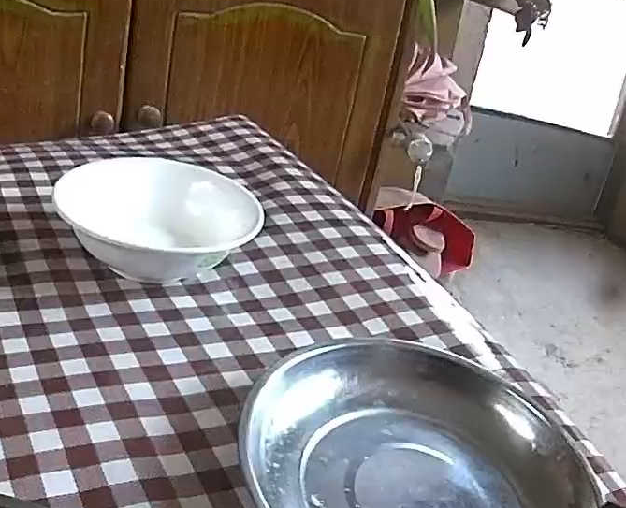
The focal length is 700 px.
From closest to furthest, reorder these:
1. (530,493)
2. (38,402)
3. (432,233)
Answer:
(38,402)
(530,493)
(432,233)

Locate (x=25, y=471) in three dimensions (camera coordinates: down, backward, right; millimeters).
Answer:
(102, -300, -136)

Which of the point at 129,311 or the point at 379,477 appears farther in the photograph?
the point at 129,311

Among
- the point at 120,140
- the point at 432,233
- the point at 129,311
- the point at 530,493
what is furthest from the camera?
the point at 432,233

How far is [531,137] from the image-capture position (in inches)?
82.27

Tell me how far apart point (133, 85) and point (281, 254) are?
1.263 ft

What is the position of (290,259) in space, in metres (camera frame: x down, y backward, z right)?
(0.004, -0.551, -0.018)

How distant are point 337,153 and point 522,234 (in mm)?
1218

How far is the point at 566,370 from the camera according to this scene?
1428 millimetres

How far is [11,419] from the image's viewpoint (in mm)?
330

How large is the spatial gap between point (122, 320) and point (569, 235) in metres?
2.000

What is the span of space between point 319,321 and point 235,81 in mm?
483

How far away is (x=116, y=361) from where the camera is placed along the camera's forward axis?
15.63 inches

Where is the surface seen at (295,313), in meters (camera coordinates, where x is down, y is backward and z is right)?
(0.042, -0.488, -0.013)

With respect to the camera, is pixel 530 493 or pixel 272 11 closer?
pixel 530 493

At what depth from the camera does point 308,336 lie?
1.535ft

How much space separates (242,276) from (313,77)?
481 mm

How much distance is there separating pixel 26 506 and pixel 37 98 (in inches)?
24.74

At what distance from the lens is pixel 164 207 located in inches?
21.39

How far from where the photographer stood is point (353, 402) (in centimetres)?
40.5

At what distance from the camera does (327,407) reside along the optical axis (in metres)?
0.393

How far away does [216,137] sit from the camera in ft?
2.527
